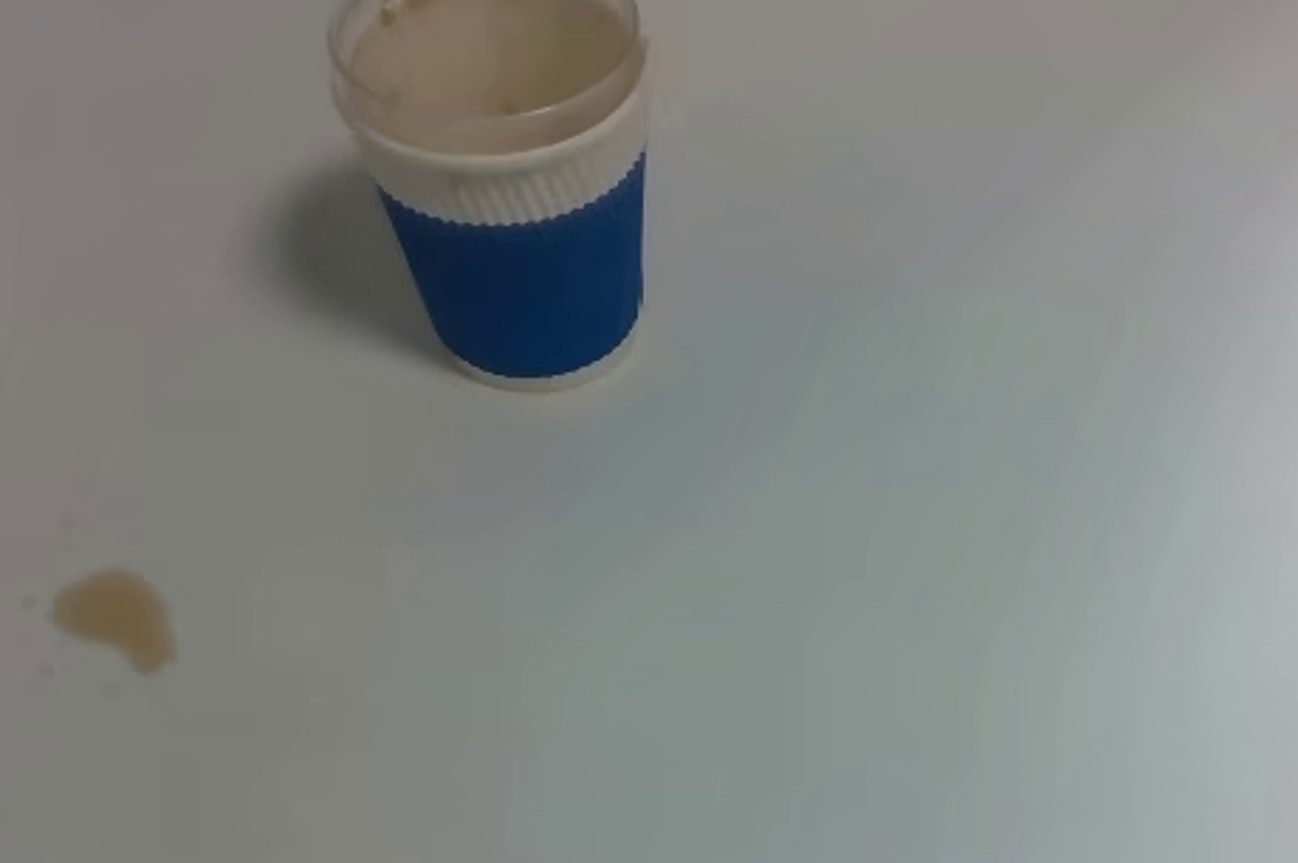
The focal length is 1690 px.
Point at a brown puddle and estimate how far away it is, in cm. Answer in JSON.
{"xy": [114, 619], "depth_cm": 41.0}
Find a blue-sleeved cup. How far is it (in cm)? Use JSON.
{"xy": [503, 179], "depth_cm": 39.7}
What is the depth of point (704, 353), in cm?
47.2
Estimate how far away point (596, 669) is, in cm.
40.4
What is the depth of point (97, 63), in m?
0.54
